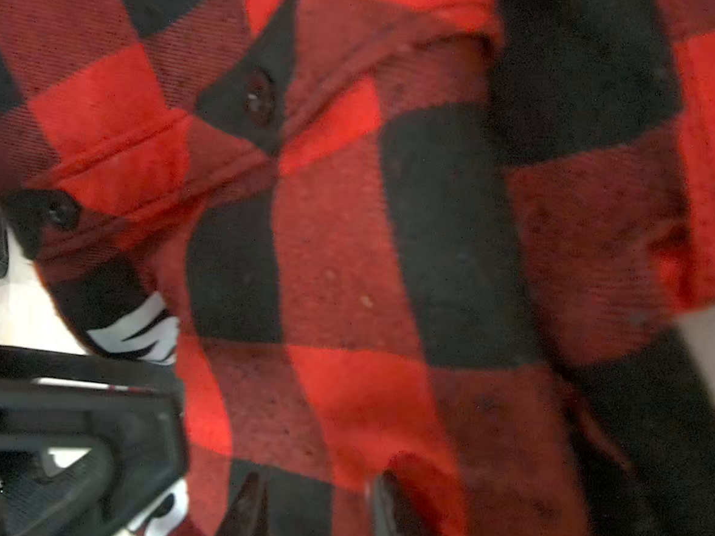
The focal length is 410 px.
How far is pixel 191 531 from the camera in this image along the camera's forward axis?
13.2cm

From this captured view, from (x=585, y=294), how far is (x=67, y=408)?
92 mm

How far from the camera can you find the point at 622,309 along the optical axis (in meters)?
0.077

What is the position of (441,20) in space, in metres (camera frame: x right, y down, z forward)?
(0.013, -0.036, 0.065)

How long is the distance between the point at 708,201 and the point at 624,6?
0.033 meters

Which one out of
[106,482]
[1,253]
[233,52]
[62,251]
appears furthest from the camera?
[1,253]

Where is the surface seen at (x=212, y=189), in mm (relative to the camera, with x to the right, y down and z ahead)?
(-41, -20, 109)

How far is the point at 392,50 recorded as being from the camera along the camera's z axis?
2.59 inches

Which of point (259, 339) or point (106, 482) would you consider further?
point (259, 339)

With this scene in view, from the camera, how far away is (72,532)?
63 millimetres

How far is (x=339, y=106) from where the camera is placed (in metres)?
0.076

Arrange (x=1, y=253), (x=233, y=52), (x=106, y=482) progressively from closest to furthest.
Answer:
(x=106, y=482), (x=233, y=52), (x=1, y=253)

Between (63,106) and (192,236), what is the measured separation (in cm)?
4.6

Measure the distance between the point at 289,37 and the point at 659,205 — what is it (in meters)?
0.072

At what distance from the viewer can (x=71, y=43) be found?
0.097m

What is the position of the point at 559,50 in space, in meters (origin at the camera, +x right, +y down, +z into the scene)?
(0.034, -0.035, 0.074)

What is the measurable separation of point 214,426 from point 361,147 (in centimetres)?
9.5

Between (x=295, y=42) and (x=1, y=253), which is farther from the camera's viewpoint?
(x=1, y=253)

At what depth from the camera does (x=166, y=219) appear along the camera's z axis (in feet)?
0.391

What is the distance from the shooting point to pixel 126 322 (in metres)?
0.140

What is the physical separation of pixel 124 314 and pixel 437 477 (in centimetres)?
11.6

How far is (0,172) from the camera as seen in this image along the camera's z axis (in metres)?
0.111

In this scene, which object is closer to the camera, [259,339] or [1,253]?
[259,339]
